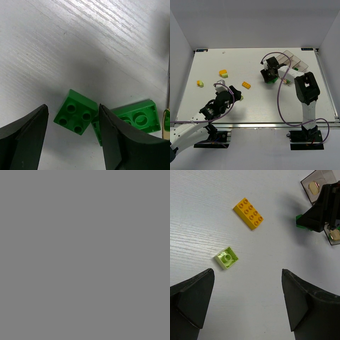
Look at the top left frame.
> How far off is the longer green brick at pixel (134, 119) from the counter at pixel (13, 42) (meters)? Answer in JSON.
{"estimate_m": 0.137}
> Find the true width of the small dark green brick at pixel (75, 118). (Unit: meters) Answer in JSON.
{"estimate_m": 0.032}
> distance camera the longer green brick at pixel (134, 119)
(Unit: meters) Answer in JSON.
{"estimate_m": 0.151}
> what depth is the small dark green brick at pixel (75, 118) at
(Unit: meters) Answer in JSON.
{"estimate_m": 0.144}
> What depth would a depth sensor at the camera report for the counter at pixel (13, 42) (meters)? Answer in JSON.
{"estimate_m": 0.139}
